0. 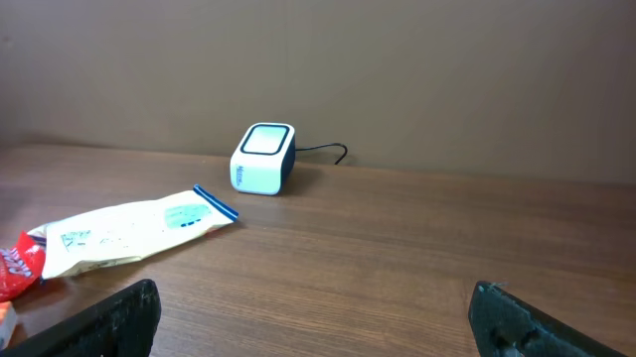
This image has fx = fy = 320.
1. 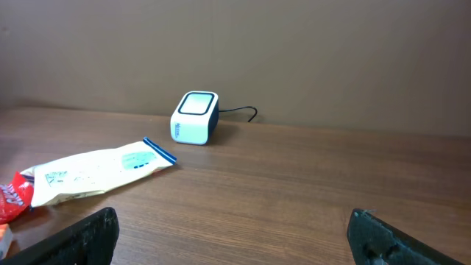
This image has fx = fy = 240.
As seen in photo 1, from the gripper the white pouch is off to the left.
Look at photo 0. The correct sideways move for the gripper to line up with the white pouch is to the left.
